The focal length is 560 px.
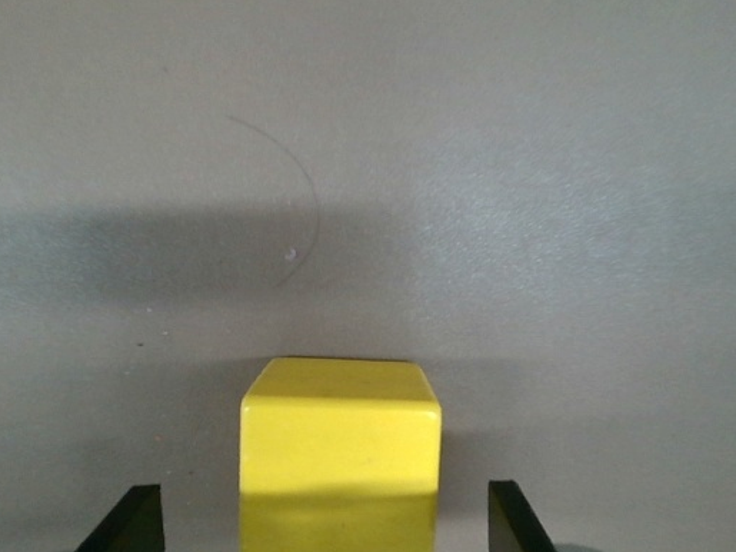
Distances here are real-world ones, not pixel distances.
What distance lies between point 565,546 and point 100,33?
0.716 feet

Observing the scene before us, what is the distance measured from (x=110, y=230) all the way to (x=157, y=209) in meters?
0.017

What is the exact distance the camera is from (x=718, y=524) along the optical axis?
0.184m

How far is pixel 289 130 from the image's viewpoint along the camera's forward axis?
0.568 feet

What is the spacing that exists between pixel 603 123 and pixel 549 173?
2.3 cm

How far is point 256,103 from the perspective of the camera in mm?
172

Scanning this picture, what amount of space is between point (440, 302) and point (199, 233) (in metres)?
0.079

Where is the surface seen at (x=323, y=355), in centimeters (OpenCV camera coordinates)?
(-1.4, 2.6, 17.7)

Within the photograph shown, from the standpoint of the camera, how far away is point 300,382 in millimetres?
150

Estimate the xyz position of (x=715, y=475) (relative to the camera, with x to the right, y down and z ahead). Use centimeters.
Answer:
(11.6, 6.7, 18.3)

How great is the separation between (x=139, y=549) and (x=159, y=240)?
0.089 meters

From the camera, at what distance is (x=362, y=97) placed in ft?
0.568

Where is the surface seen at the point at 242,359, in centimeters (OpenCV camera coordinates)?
(-4.0, 2.7, 17.6)

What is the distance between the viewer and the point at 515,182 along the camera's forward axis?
0.576 ft

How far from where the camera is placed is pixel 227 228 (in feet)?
0.571

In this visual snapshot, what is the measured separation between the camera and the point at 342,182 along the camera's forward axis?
0.174 m

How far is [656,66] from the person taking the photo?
0.175 meters
